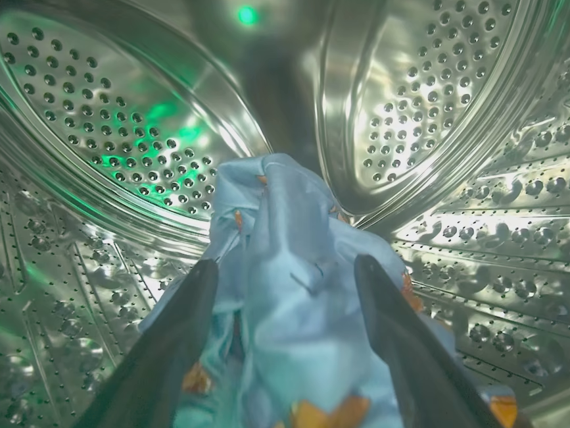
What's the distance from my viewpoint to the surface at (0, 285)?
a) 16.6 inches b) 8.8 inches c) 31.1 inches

b) 8.8 inches

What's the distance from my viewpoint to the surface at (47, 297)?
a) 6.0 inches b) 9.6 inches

b) 9.6 inches

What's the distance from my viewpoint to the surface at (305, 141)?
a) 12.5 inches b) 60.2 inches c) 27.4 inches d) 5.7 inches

a) 12.5 inches

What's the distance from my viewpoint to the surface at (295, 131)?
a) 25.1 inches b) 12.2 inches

b) 12.2 inches

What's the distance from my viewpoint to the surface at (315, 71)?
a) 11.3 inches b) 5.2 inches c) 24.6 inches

a) 11.3 inches

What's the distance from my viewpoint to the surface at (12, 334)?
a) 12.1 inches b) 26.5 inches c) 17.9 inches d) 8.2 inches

d) 8.2 inches

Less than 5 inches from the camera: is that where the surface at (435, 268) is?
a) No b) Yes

a) No

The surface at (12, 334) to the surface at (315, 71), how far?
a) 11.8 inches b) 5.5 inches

a) 11.8 inches

